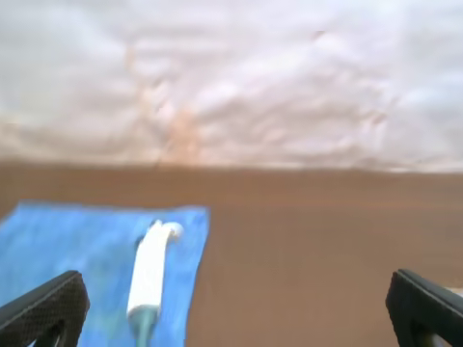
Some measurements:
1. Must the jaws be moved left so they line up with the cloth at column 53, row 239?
Yes
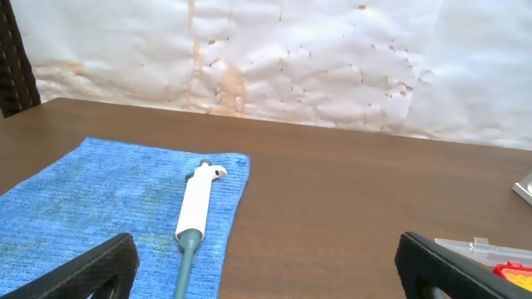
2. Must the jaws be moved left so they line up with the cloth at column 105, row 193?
Yes
